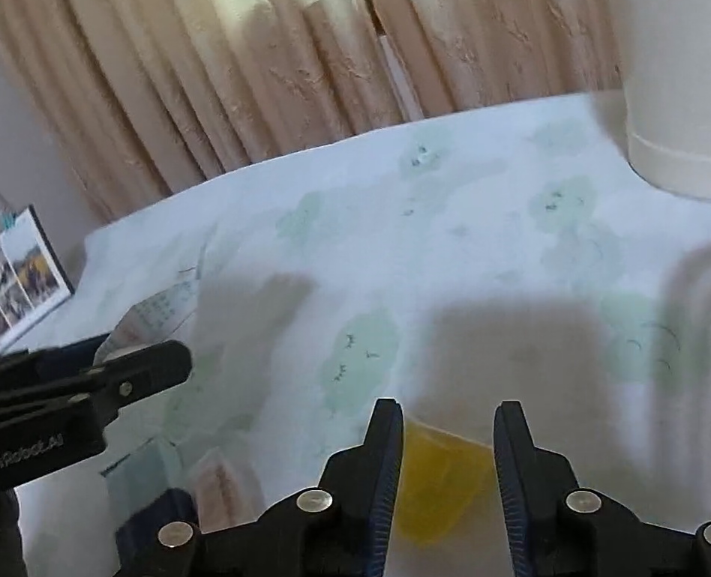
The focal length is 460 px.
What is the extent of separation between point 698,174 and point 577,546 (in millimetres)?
244

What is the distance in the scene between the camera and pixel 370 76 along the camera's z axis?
2.555 feet

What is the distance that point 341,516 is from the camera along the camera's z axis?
0.252ft

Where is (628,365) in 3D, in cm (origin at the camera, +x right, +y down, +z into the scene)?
(11.4, 3.3, 16.9)

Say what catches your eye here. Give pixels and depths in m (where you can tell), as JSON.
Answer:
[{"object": "photo card", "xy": [7, 293]}, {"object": "white thermos jug", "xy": [706, 33], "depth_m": 0.160}, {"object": "yellow jelly cup", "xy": [439, 482], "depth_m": 0.157}]

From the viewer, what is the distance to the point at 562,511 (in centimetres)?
6.9

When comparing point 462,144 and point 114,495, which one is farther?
point 462,144

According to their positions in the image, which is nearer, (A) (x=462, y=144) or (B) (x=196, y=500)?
(B) (x=196, y=500)

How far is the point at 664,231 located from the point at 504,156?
0.509 feet

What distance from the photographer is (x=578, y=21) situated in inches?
23.32

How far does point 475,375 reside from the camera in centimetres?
20.3

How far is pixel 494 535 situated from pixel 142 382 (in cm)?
14.6

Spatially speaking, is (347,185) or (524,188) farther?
(347,185)

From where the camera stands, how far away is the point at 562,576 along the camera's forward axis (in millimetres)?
59

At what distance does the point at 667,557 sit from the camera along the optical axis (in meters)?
0.055

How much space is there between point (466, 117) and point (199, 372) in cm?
29.8

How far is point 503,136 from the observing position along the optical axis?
0.356 metres

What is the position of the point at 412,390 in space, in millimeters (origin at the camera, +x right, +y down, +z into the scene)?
(26, 48, 212)
